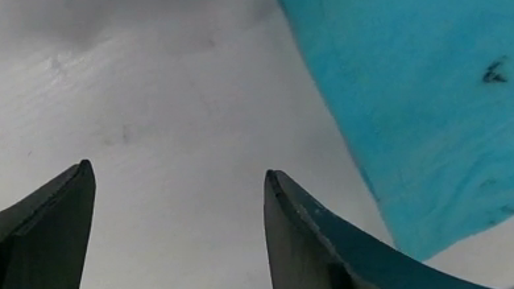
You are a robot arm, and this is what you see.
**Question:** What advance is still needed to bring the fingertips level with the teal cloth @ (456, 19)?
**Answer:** 74 millimetres.

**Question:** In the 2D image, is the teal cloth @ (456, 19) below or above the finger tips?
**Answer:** Above.

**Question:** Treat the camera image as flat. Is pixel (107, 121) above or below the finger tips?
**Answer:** Above.

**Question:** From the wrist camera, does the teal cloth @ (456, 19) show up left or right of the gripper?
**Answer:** Right.

